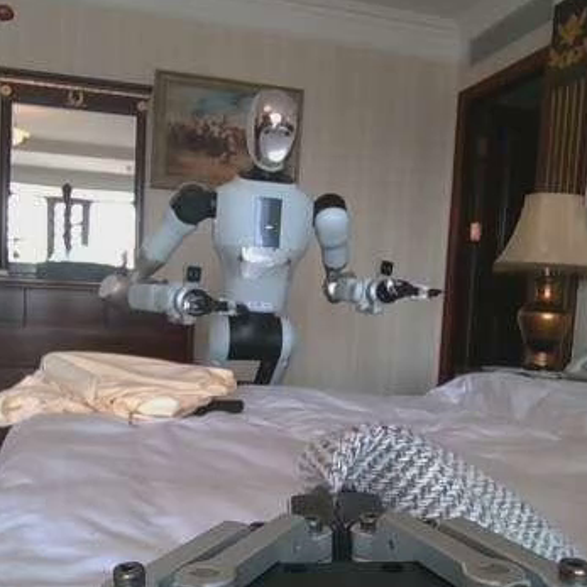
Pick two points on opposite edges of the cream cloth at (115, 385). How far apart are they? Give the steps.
Real span ≈ 47.7 cm
Edge pixels: (5, 390), (235, 380)
Apparent span = sqrt((235 - 5)^2 + (390 - 380)^2) = 230 px
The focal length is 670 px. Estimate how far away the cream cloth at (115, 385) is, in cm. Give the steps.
Depth = focal length * real span / apparent span = 670 * 47.7 / 230 = 139.0 cm
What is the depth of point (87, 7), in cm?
333.4
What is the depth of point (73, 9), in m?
3.320
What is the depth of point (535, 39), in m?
3.233
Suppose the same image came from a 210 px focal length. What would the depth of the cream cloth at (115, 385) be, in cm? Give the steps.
Depth = focal length * real span / apparent span = 210 * 47.7 / 230 = 43.6 cm
